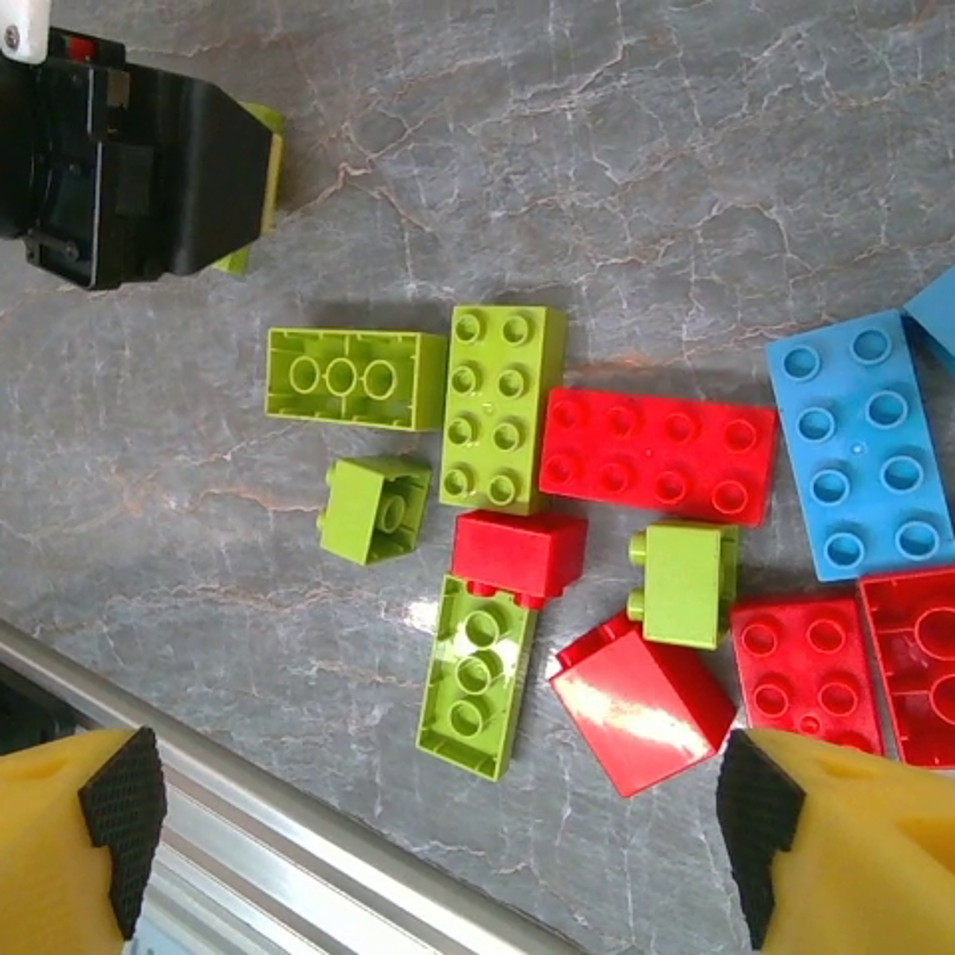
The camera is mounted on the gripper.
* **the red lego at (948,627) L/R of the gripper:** right
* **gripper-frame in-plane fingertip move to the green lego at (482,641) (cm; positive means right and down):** (1.5, 9.2)
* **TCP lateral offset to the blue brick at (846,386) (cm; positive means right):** 10.2
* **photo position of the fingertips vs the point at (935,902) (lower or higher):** higher
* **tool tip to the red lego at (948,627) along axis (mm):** 81
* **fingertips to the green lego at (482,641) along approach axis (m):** 0.140
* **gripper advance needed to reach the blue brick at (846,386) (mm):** 114
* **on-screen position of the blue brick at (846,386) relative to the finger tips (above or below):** above
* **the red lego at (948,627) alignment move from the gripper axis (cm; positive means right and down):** (12.2, 4.2)
